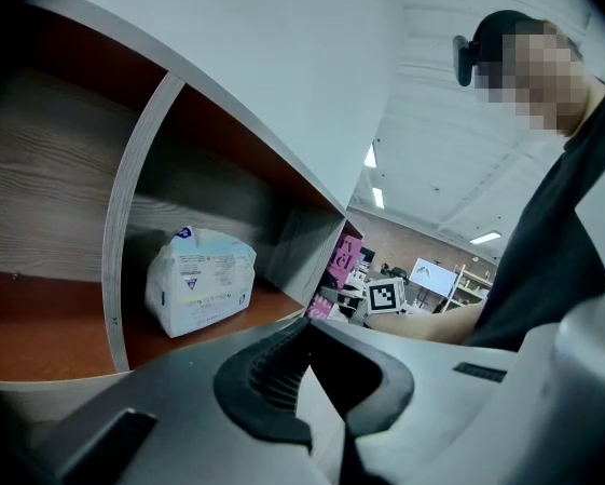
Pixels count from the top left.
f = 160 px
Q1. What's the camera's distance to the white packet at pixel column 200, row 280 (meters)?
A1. ~0.164 m

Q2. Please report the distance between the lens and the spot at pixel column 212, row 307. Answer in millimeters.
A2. ~172 mm

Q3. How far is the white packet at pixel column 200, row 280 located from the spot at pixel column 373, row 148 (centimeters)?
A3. ~224.0 cm

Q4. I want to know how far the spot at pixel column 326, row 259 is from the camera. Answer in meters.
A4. ~0.327 m

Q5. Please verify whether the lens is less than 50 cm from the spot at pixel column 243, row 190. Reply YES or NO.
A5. YES

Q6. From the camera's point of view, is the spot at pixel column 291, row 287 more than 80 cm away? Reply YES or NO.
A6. NO

